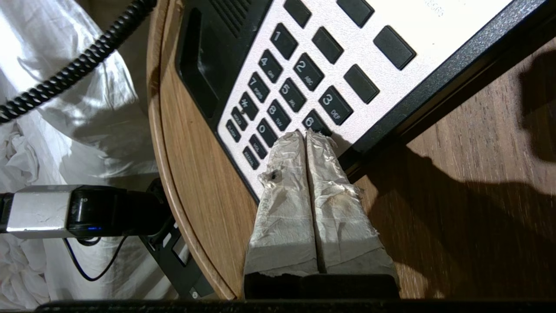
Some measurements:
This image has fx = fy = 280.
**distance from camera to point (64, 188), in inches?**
18.1

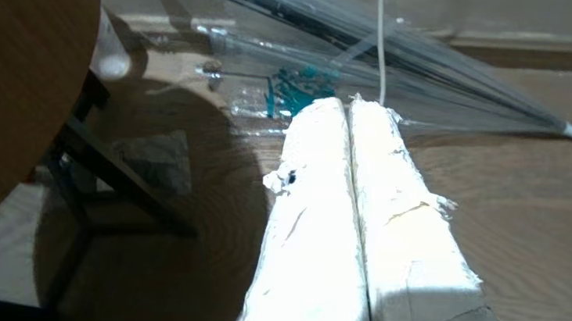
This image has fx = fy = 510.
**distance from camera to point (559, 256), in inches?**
28.0

